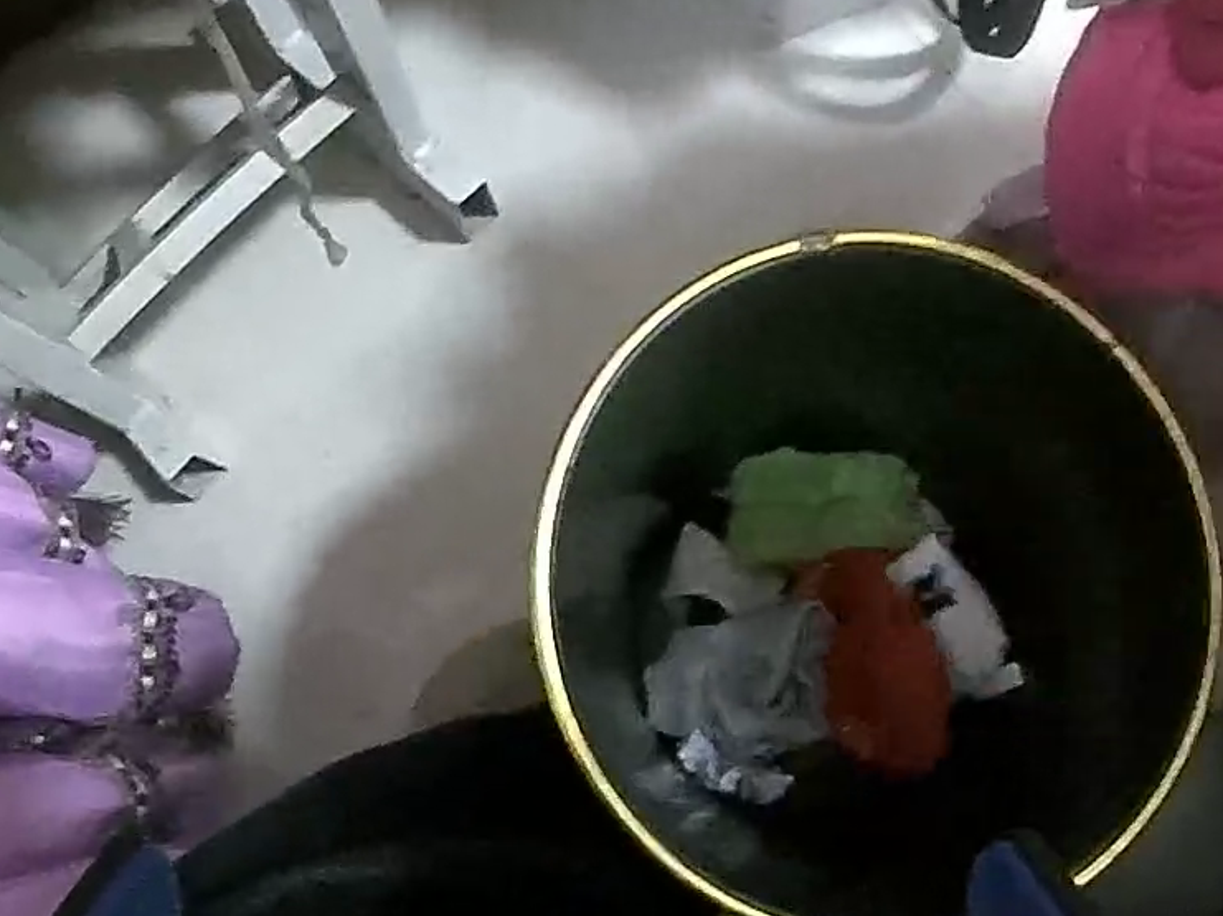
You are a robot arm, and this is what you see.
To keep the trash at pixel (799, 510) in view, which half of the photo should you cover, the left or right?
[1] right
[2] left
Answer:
2
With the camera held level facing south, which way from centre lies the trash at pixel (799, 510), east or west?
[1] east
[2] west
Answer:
2
